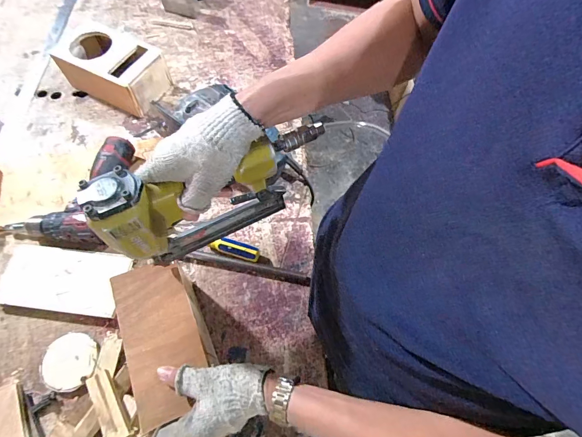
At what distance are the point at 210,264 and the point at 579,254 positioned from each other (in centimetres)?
52.6

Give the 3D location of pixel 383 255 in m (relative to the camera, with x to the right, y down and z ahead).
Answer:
(0.087, 0.035, 0.316)

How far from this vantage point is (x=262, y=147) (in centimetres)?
37.5

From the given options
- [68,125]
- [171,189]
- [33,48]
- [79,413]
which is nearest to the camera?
[171,189]

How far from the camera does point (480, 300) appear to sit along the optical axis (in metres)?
0.254

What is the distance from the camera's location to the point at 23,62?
0.790 metres

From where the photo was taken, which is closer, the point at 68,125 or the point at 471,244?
the point at 471,244

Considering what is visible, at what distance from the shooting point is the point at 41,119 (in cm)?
72.4

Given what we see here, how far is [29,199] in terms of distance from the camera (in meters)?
0.623

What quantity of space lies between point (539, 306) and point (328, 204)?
4.285 ft

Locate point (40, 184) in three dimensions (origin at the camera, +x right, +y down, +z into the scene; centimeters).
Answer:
(-47.8, -6.4, 64.0)

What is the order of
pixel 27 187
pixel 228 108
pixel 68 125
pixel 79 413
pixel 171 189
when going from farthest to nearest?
pixel 68 125, pixel 27 187, pixel 79 413, pixel 171 189, pixel 228 108

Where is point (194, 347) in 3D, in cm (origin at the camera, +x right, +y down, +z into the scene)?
(-12.5, 16.6, 43.3)

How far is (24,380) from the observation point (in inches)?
19.79

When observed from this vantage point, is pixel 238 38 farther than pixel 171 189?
Yes

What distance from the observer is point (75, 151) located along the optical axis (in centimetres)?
69.3

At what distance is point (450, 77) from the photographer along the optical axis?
236 millimetres

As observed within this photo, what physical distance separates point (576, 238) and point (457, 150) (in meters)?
0.089

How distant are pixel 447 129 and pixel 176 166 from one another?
247 millimetres

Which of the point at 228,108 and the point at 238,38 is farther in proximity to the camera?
the point at 238,38

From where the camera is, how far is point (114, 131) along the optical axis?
0.721 meters

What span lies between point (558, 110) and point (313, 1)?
2.169m

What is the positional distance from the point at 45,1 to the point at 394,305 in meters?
1.151
